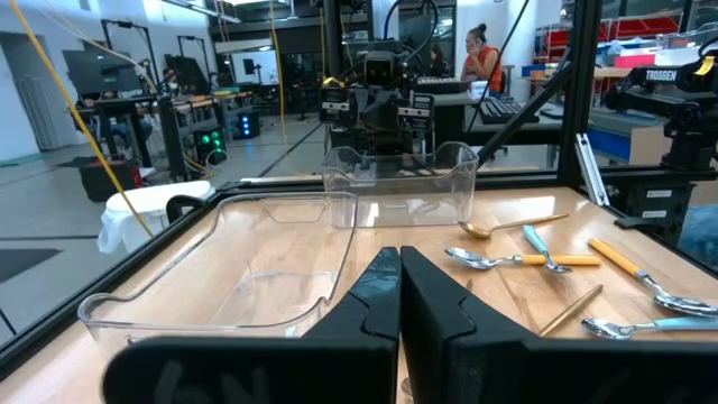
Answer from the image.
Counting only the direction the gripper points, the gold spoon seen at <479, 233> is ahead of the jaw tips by 0.39 m.
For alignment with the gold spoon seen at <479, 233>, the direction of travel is right.
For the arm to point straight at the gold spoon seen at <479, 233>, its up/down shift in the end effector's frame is 0.16 m down.
